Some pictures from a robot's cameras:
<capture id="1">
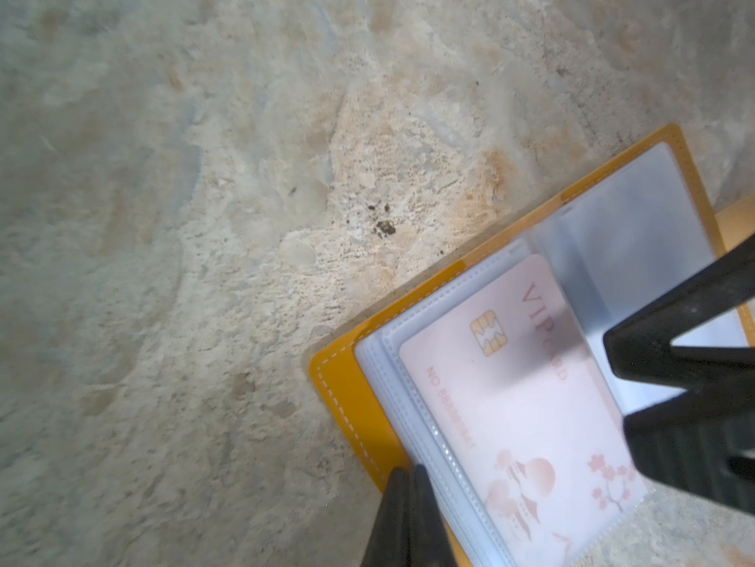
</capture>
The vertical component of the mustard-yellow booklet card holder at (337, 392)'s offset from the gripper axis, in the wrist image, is 0.9 inches up.
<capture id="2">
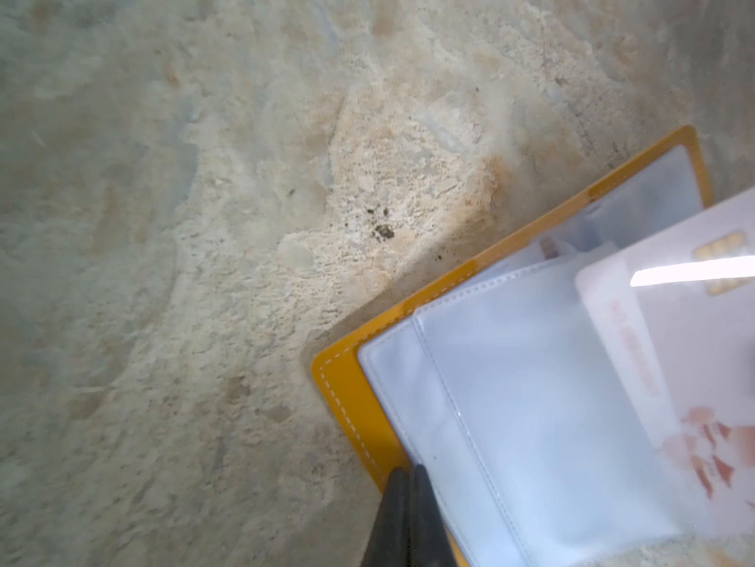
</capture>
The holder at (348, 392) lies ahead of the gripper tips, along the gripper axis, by 0.5 inches.
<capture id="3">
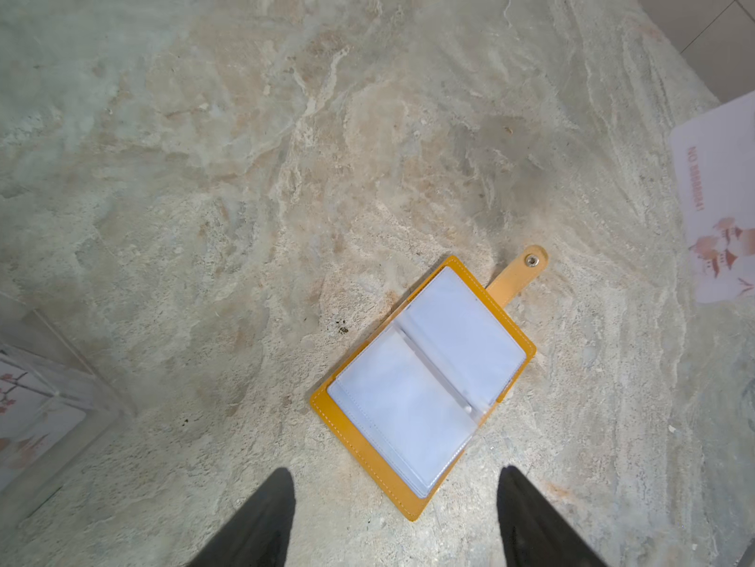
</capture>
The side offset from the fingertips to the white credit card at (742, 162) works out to 5.2 inches to the right.
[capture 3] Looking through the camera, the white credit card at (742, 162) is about 4.7 inches away.
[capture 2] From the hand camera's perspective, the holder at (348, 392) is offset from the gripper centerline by 0.9 inches up.
